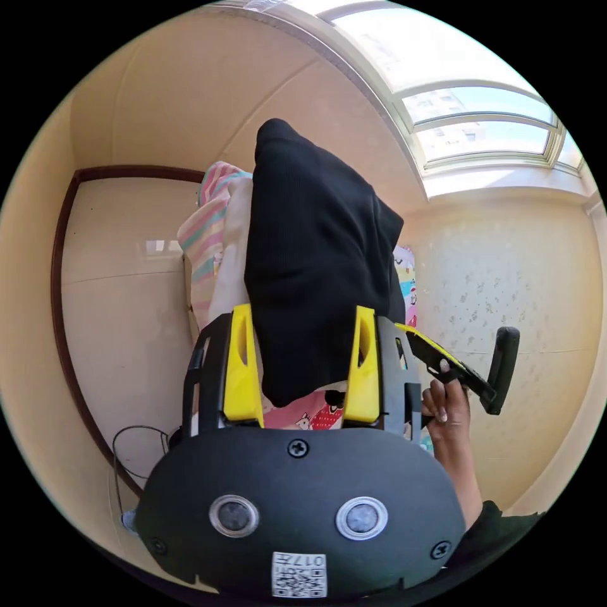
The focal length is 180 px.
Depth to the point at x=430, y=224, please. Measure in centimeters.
147 cm
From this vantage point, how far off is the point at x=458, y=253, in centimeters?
133 cm
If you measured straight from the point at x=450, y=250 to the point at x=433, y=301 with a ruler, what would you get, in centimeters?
56 cm
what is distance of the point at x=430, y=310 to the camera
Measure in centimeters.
160 cm
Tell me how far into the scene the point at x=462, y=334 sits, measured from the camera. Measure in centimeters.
138 cm
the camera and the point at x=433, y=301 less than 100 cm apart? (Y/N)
N
